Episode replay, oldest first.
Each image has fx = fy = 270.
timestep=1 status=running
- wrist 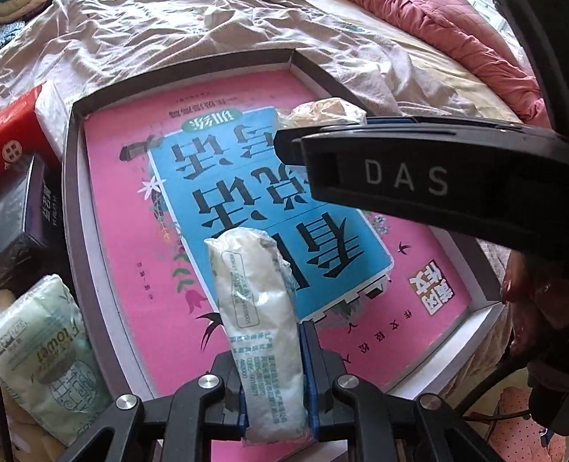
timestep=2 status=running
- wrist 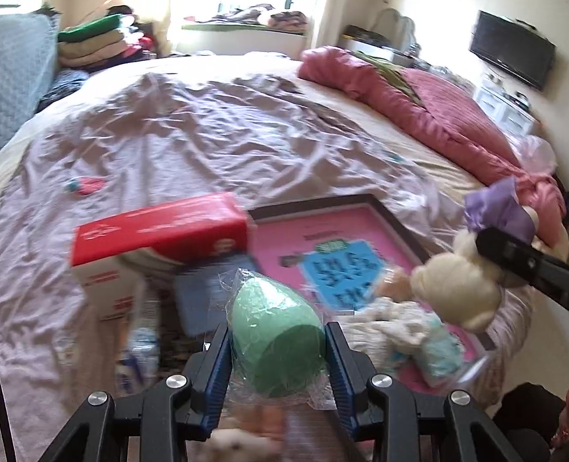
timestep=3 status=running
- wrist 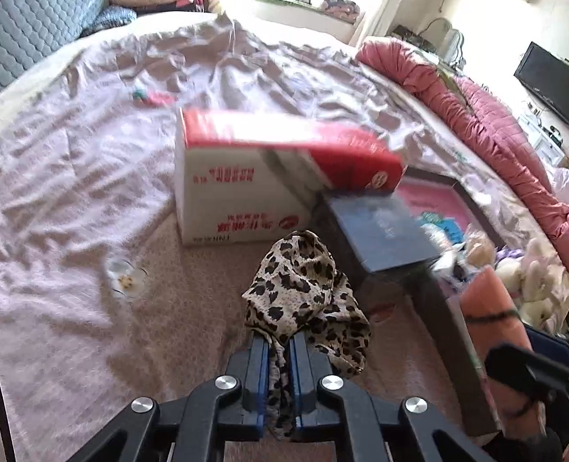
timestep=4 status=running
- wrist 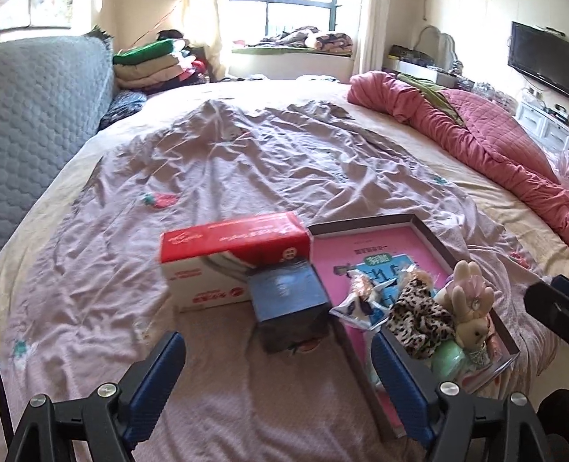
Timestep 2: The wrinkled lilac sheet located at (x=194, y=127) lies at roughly 0.536 meters from the camera.
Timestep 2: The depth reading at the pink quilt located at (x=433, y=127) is 0.768 meters.
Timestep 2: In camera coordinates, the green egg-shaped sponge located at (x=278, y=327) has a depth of 0.097 meters.
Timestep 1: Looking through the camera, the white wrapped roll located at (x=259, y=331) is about 0.078 meters away.
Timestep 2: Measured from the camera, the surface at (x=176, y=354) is 0.205 meters away.
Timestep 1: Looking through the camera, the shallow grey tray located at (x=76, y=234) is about 0.118 meters away.
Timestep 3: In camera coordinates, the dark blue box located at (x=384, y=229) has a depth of 0.178 meters.
